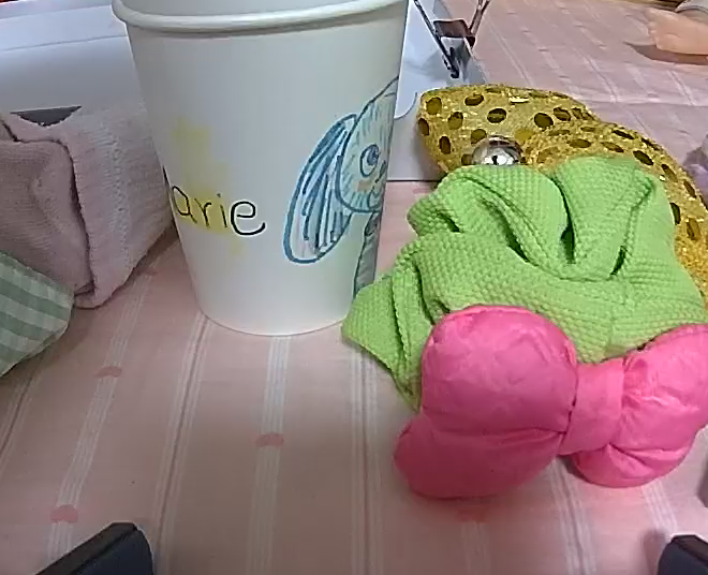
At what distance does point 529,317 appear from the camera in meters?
0.143

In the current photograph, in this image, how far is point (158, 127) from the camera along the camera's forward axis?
0.189m

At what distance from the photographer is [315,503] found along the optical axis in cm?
16.3

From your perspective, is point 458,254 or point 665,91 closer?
point 458,254

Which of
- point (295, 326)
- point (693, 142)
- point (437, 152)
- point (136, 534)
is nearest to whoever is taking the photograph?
point (136, 534)

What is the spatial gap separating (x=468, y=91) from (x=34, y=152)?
0.428ft

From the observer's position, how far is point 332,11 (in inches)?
6.34

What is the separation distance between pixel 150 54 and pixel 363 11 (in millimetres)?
49

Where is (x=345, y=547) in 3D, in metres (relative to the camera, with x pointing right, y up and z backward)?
(-0.002, -0.051, -0.153)

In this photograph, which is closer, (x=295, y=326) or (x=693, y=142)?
(x=295, y=326)

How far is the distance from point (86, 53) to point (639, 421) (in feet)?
1.309

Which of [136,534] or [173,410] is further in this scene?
[173,410]

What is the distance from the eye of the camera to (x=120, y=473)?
0.169 meters

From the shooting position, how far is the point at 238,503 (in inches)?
6.40

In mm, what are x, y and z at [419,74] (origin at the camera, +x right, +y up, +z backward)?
(31, 104, -379)

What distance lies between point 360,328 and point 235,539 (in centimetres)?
6.4

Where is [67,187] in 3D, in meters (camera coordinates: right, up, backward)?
(-0.074, 0.027, -0.197)

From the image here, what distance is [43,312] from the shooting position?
0.181 metres

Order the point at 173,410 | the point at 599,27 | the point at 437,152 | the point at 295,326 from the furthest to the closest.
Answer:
the point at 599,27, the point at 437,152, the point at 295,326, the point at 173,410

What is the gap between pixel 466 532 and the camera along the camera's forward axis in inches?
6.13

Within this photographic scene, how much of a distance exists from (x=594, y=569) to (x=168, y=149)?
13.6 cm

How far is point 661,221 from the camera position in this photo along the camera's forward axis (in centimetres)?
16.6

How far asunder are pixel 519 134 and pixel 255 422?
0.109 m
